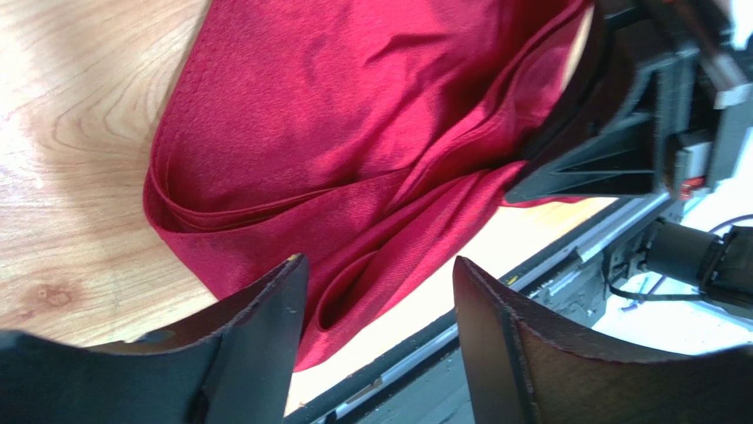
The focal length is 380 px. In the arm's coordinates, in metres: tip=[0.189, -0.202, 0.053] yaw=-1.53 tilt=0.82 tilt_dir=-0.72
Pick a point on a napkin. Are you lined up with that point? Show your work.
Napkin: pixel (354, 151)
Spot straight below the gripper: (324, 230)
Error right in the image ≈ 0.018 m
Error up in the image ≈ 0.037 m
Image right, in the arm's axes = (cos(yaw), sin(yaw)) = (cos(-1.53), sin(-1.53)) = (0.041, -0.999)
Image up, in the arm's axes = (-sin(yaw), cos(yaw)) = (0.999, 0.041)
Move = error right * image right + error up * image up = 0.018 * (0.041, -0.999) + 0.037 * (0.999, 0.041) = (0.038, -0.016) m
Target = tip + move = (0.189, -0.202) + (0.038, -0.016) = (0.227, -0.218) m
Length of the move = sqrt(0.038^2 + (-0.016)^2) = 0.041 m
Lined up (within 0.02 m)? 0.041 >= 0.02, so no
